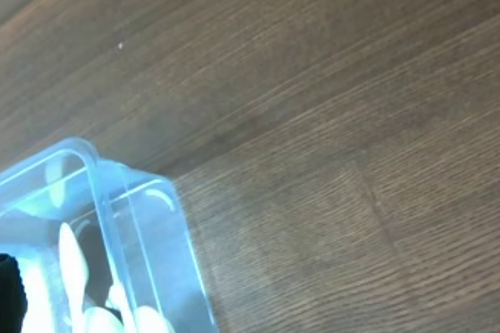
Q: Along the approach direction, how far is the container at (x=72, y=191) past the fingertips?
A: 23.1 cm
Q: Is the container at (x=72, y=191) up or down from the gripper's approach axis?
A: Down
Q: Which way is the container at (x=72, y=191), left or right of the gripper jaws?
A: Left
